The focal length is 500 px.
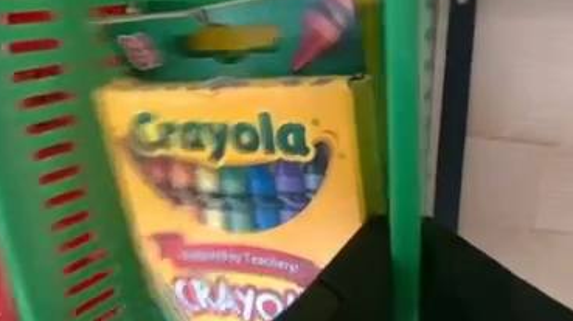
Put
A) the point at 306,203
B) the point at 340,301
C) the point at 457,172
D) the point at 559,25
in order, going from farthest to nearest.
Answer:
the point at 457,172 → the point at 559,25 → the point at 306,203 → the point at 340,301

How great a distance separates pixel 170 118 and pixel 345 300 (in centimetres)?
8.3

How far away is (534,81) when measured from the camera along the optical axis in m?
0.262

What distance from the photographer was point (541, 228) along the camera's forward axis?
0.269 metres

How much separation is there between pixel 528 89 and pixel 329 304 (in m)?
0.243

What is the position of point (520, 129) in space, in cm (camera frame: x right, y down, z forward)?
(13.2, -1.8, 26.8)

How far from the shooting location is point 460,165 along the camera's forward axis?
28.5 centimetres

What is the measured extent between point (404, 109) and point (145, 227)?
9.4cm

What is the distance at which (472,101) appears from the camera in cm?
27.9

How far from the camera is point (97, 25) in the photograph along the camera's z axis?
0.161m

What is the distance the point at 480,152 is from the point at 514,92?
39 mm

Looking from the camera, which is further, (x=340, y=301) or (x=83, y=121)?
(x=83, y=121)

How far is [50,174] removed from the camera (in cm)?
15.8

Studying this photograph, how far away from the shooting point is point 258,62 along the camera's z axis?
0.440 ft

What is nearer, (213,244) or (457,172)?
(213,244)

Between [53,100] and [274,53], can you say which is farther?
[53,100]

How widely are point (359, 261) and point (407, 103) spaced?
2.7 centimetres

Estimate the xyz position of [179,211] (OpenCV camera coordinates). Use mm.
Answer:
(-28, 14, 142)

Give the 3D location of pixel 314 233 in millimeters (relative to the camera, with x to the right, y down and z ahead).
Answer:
(7, 18, 126)

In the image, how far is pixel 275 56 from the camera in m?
0.132

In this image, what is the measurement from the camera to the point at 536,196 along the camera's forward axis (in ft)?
0.881

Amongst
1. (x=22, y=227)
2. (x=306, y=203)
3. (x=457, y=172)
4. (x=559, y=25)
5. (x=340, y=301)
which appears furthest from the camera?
(x=457, y=172)

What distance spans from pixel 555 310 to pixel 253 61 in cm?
9.7
